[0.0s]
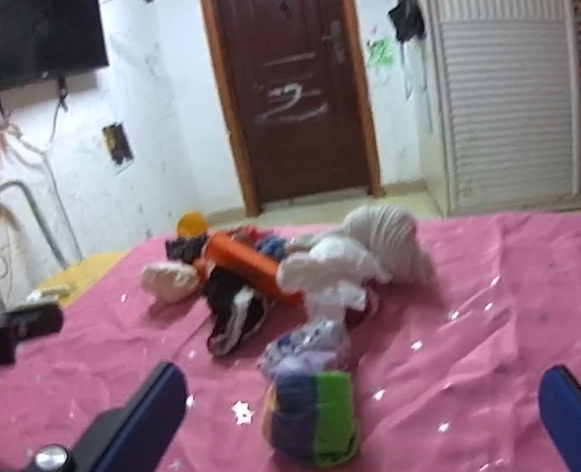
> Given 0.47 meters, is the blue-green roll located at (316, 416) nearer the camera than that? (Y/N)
Y
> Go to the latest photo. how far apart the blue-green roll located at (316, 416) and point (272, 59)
Roughly 2.57 meters
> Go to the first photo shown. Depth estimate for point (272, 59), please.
Roughly 2.48 meters
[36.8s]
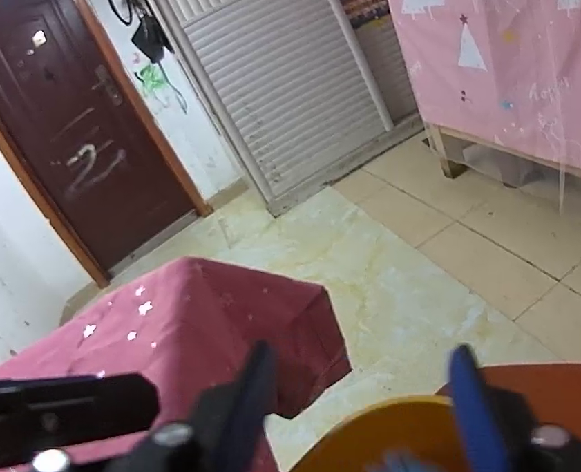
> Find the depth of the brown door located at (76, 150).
Roughly 2.32 meters
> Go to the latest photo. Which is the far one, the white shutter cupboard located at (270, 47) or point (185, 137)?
Point (185, 137)
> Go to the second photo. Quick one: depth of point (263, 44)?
Roughly 1.80 meters
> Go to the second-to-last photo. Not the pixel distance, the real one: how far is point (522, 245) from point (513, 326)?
Roughly 0.13 meters
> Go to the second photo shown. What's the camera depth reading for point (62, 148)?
Roughly 2.29 meters
